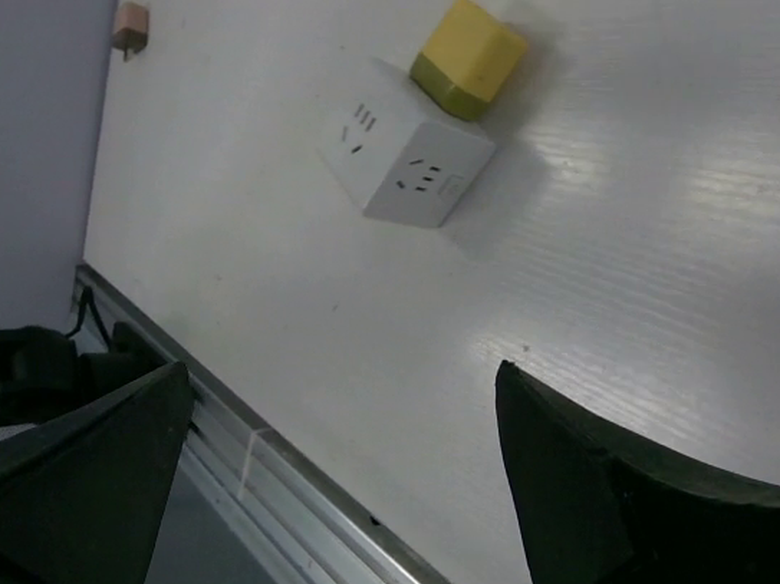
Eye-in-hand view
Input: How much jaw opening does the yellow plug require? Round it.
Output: 0.04 metres
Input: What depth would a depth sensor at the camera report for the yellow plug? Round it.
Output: 0.26 metres
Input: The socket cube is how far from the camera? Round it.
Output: 0.27 metres
